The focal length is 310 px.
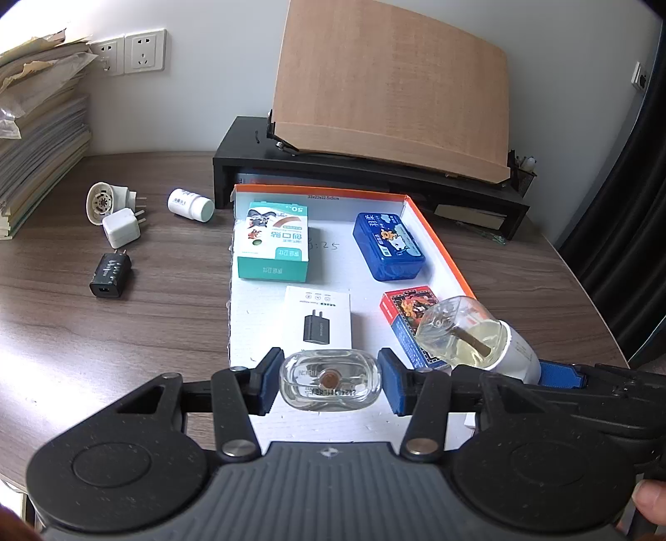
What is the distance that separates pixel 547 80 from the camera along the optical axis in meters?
0.448

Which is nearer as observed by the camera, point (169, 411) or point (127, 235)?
point (169, 411)

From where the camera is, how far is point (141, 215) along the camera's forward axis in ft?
1.171

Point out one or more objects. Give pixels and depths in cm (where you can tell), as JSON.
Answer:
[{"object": "blue case", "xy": [389, 244], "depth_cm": 33.9}, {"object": "wooden table", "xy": [125, 332], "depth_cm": 23.8}, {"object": "red card deck", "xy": [406, 316], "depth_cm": 28.7}, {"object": "black charger", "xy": [110, 277], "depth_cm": 25.1}, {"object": "wooden board", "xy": [388, 90], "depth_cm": 37.5}, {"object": "small clear glass bottle", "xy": [331, 385]}]

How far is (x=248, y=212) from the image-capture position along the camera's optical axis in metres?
0.337

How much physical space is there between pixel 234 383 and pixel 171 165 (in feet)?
1.672

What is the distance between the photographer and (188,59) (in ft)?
1.299

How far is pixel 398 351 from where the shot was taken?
0.922ft

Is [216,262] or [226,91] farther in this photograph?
[226,91]

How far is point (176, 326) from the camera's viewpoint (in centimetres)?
25.7

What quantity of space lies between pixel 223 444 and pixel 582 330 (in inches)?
19.95

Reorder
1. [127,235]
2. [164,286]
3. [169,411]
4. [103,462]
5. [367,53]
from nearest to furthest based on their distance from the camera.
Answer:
[103,462]
[169,411]
[164,286]
[127,235]
[367,53]

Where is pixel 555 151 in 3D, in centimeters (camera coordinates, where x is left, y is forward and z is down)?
(-56.2, 57.8, -33.6)

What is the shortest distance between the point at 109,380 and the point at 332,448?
0.239 meters

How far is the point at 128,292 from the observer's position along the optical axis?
270 millimetres

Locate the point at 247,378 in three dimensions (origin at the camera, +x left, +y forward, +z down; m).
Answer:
(0.030, 0.105, 0.034)

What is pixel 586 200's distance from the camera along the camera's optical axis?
2.224 ft

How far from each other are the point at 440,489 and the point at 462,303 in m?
0.140
